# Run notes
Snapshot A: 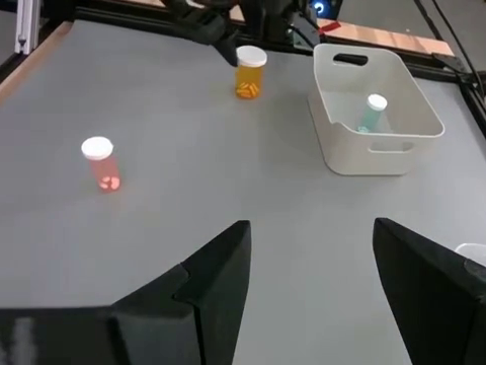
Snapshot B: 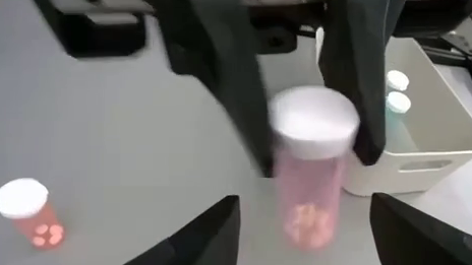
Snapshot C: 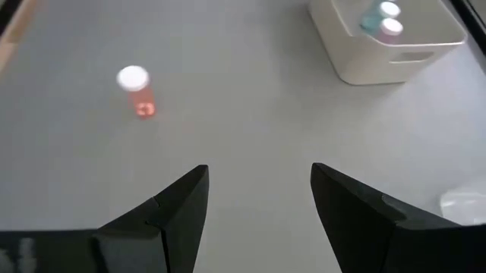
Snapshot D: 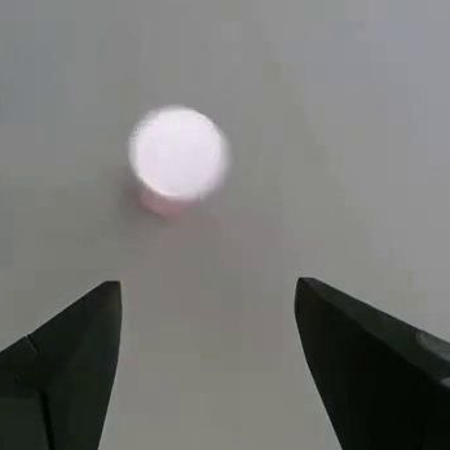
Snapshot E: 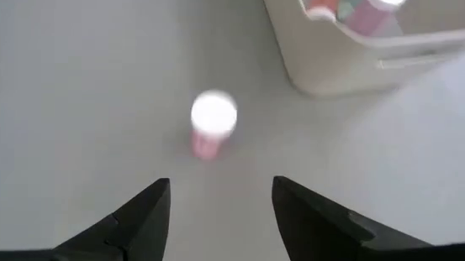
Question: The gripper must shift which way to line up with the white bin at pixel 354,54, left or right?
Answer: Right

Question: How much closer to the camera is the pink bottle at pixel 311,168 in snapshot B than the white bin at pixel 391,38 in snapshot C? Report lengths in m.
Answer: 0.217 m

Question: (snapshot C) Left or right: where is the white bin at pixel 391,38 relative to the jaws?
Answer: Right

